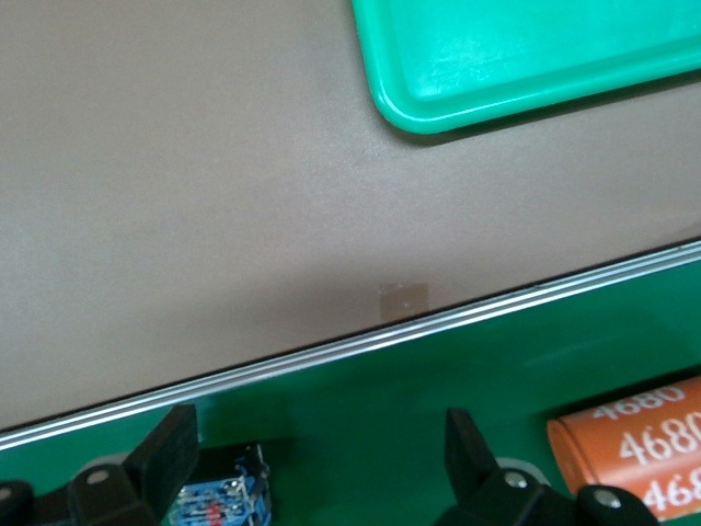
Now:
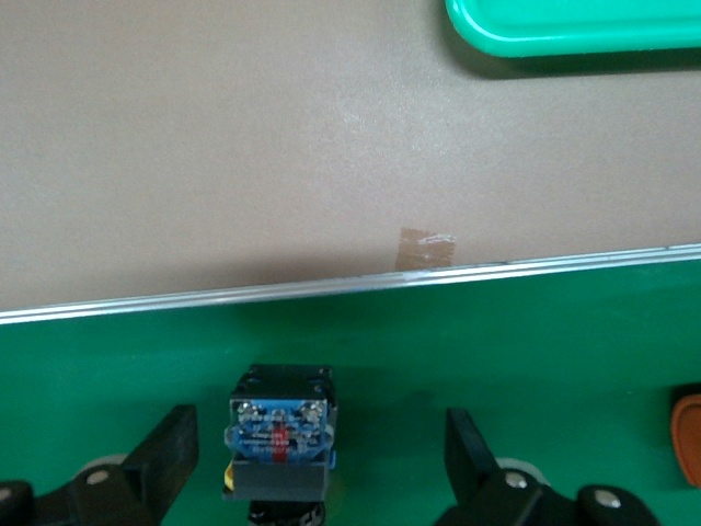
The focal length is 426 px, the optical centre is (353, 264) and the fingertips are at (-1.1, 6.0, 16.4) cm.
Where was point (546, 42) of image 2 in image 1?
[463, 115]
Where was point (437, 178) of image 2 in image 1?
[401, 236]
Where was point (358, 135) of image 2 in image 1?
[327, 214]
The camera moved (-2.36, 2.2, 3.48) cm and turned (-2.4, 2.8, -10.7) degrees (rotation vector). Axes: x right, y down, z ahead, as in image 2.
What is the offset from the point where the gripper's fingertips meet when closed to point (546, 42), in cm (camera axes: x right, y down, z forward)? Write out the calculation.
Match in image 1: (463, 115)
Lens distortion: small
Corrected for the turn = (463, 115) rotated by (2.4, -2.8, 10.7) degrees = (470, 118)
Shift in x = 470 - 546 = -76 px
Pixels from centre = 470 - 353 = 117 px
Depth = (focal length * move right - pixels from centre * move ahead) / shift = (426 * (-2.36) - 117 * 3.48) / (-76) = (-1005.36 - 407.16) / (-76) = -1412.52 / (-76) = 18.6 cm
Right of the camera ~ 8.6 cm
Down from the camera ~ -9.8 cm
Offset = (right, down, depth) - fingertips = (8.6, -9.8, 18.6) - (-1.1, 6.0, 16.4) = (9.7, -15.8, 2.2) cm
Between the fingers? no
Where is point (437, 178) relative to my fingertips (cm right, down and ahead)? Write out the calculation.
Match in image 1: (401, 236)
Lens distortion: small
Corrected for the turn = (401, 236) rotated by (2.4, -2.8, 10.7) degrees = (386, 226)
Shift in x = 386 - 437 = -51 px
Pixels from centre = 386 - 353 = 33 px
Depth = (focal length * move right - pixels from centre * move ahead) / shift = (426 * (-2.36) - 33 * 3.48) / (-51) = (-1005.36 - 114.84) / (-51) = -1120.2 / (-51) = 22.0 cm
Right of the camera = (x - centre x) * depth / focal length = (437 - 353) * 22.0 / 426 = 4.3 cm
Down from the camera = (y - centre y) * depth / focal length = (178 - 264) * 22.0 / 426 = -4.4 cm
Offset = (right, down, depth) - fingertips = (4.3, -4.4, 22.0) - (-1.1, 6.0, 16.4) = (5.4, -10.4, 5.6) cm
Between the fingers? no
